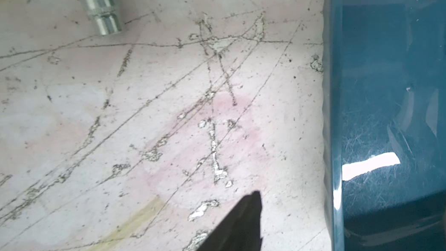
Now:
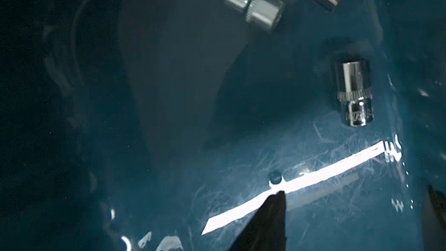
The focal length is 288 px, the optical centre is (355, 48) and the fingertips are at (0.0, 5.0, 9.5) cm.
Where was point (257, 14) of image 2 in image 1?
out of view
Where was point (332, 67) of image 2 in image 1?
out of view
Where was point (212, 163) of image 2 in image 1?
[381, 66]
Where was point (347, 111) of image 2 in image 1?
out of view
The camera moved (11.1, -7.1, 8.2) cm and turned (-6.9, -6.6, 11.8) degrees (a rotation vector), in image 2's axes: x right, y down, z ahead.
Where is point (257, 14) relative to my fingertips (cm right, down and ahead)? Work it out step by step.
In image 1: out of view, so can't triangulate
Depth by eye ≈ 12.2 cm
Right of the camera = (x − centre x) × depth ÷ focal length = (257 − 355) × 12.2 ÷ 288 = -4.2 cm
Down from the camera = (y − centre y) × depth ÷ focal length = (14 − 48) × 12.2 ÷ 288 = -1.4 cm
From the fingertips = (right, down, depth) − fingertips = (-4.2, -1.4, 12.2) − (0.0, 5.0, 9.5) = (-4.2, -6.4, 2.7) cm
Between the fingers? no
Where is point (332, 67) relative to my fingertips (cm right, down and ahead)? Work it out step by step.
In image 1: out of view, so can't triangulate
Depth by eye ≈ 14.5 cm
Right of the camera = (x − centre x) × depth ÷ focal length = (332 − 355) × 14.5 ÷ 288 = -1.2 cm
Down from the camera = (y − centre y) × depth ÷ focal length = (67 − 48) × 14.5 ÷ 288 = 1.0 cm
From the fingertips = (right, down, depth) − fingertips = (-1.2, 1.0, 14.5) − (0.0, 5.0, 9.5) = (-1.2, -4.0, 5.0) cm
Between the fingers? no
